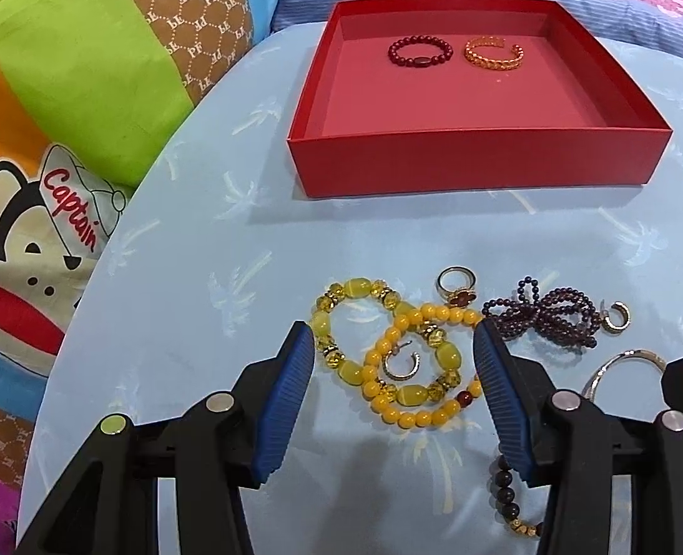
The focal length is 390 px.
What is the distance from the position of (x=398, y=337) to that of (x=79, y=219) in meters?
0.289

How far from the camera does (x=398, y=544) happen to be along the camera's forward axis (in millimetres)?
140

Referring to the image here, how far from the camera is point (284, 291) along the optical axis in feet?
0.705

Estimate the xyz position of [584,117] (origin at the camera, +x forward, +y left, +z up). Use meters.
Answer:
(0.243, -0.194, 0.125)

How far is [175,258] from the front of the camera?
0.787 ft

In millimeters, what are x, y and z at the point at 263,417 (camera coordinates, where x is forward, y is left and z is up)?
(81, 18, -31)

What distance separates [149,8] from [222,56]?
0.355 feet

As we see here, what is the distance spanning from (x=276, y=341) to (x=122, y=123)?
23.6 cm

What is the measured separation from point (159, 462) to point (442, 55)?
366 millimetres

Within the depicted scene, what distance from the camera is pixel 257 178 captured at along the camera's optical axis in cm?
26.4

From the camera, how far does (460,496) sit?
14.6 cm

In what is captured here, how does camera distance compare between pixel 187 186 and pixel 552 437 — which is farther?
pixel 187 186

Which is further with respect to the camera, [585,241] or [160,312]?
[160,312]

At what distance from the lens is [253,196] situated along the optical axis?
0.256 m

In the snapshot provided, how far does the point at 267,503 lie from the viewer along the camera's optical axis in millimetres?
159

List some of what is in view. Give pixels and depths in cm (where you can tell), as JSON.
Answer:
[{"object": "gold cuff", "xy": [495, 54], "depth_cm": 30.8}, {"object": "tangled purple bead strand", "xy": [540, 318]}, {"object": "ring", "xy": [456, 287]}, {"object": "dark red bead bracelet", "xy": [420, 51]}, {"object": "small hoop earring", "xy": [401, 366]}]

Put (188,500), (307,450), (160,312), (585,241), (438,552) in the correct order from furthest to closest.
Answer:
(160,312) > (585,241) > (307,450) > (438,552) > (188,500)

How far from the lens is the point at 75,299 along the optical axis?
10.77 inches
